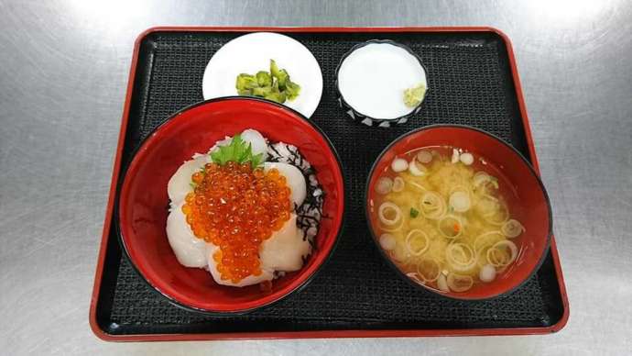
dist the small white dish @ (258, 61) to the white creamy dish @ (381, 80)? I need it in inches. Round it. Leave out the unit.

4

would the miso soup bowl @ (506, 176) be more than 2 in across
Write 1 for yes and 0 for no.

1

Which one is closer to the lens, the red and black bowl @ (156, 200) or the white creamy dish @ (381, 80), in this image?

red and black bowl

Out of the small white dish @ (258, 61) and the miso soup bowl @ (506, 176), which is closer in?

miso soup bowl

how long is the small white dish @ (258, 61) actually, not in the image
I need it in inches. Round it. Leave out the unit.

4

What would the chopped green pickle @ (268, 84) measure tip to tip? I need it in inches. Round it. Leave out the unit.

2

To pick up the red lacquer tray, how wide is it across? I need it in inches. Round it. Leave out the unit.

13

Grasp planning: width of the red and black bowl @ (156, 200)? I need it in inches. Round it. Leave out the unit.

6

